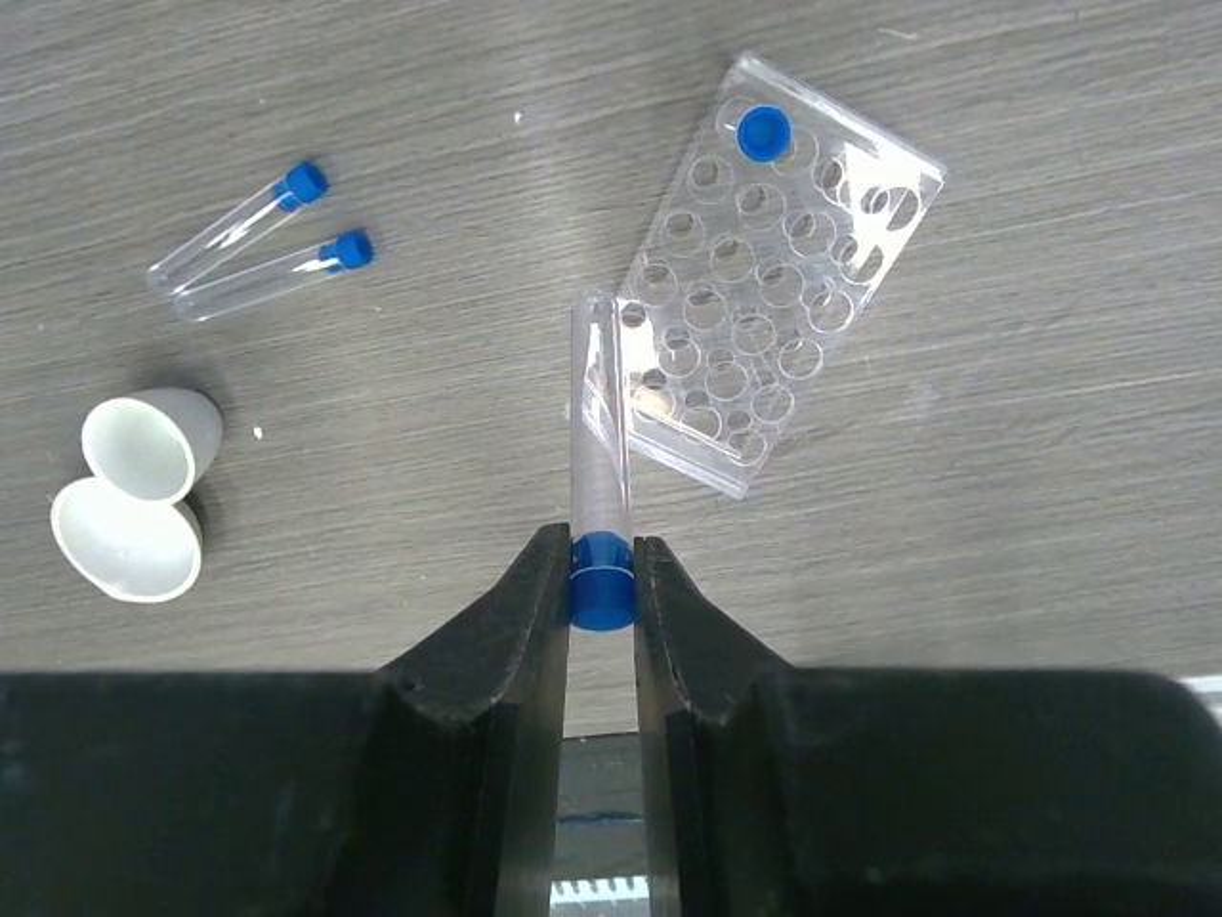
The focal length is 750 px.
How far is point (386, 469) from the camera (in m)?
0.327
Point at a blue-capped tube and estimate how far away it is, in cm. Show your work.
Location: (600, 600)
Opposite edges: (571, 461), (627, 461)
Size in pixels = 627 - 571 = 56 px
Actual size ≈ 1.1 cm
Distance from the camera = focal length · actual size / size in pixels = 750 · 1.1 / 56 = 14.7 cm
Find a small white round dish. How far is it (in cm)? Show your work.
Location: (138, 549)
Opposite edges: (53, 522), (199, 567)
Size in pixels = √((199 - 53)² + (567 - 522)²) = 153 px
Actual size ≈ 6.4 cm
Distance from the camera = focal length · actual size / size in pixels = 750 · 6.4 / 153 = 31.4 cm
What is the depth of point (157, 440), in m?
0.305
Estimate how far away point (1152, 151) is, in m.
0.255
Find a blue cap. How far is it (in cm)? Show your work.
Location: (766, 125)
Opposite edges: (763, 106), (763, 161)
Size in pixels = 161 - 106 = 55 px
Actual size ≈ 1.3 cm
Distance from the camera = focal length · actual size / size in pixels = 750 · 1.3 / 55 = 17.7 cm
